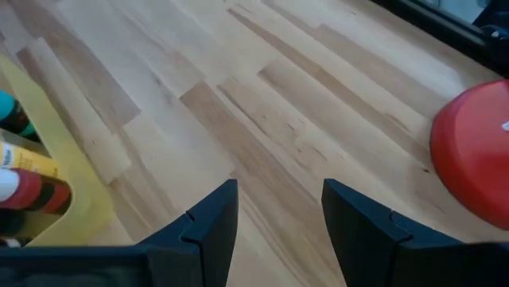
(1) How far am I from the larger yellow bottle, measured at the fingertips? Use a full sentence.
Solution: The straight-line distance between the gripper tips and the larger yellow bottle is 26.2 centimeters.
